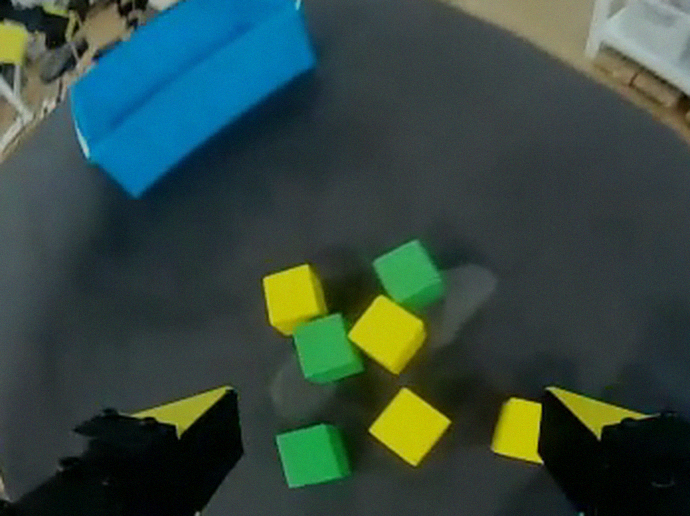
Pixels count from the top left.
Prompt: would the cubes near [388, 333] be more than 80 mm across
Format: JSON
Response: {"result": false}

